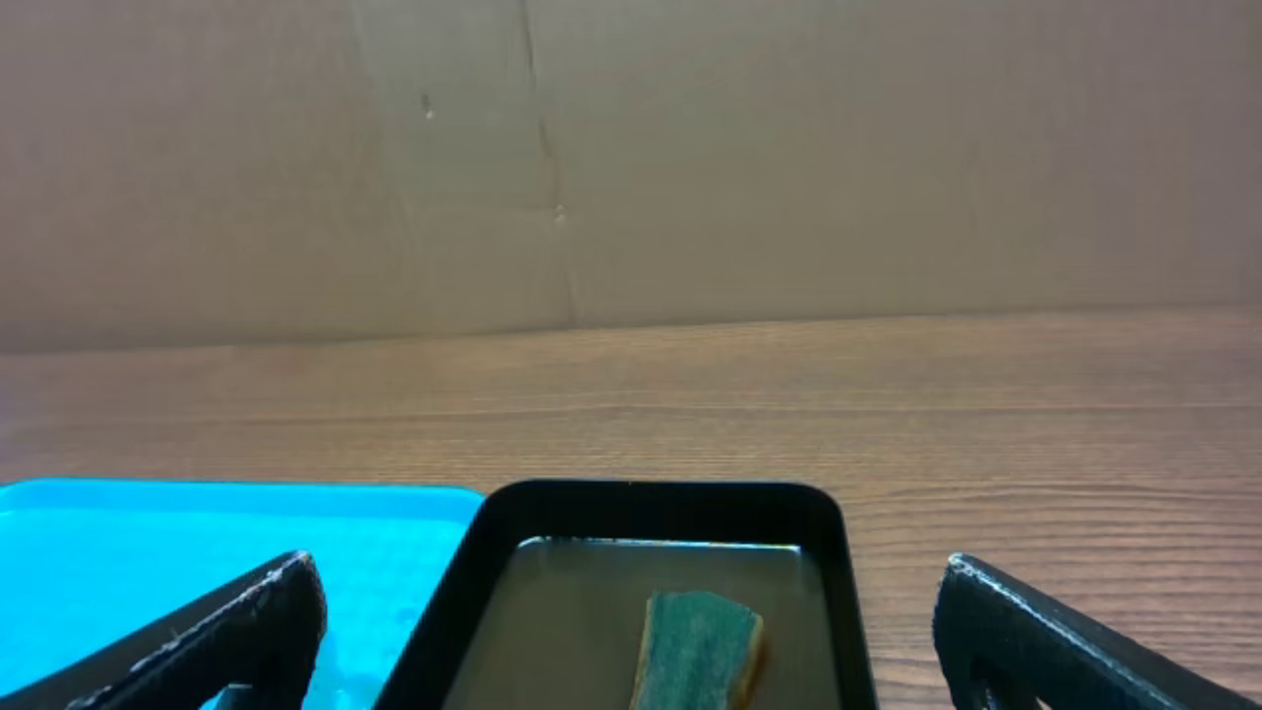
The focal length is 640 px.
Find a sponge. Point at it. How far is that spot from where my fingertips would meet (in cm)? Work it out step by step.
Where the fingertips would meet: pixel (624, 587), depth ~ 9.5 cm
Sponge: pixel (702, 632), depth ~ 27.0 cm
Ahead = object depth - fingertip depth = 27.0 - 9.5 = 17.5 cm
Right of the fingertips ~ 3.3 cm
Down from the fingertips ~ 8.4 cm
Straight-line distance = sqrt(ahead**2 + right**2 + down**2) = sqrt(17.5**2 + 3.3**2 + 8.4**2) = 19.7 cm
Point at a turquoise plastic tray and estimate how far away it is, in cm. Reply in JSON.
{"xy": [121, 549], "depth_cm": 40.7}
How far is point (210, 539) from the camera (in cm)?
40.7
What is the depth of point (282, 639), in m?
0.086
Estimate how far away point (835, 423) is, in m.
0.458
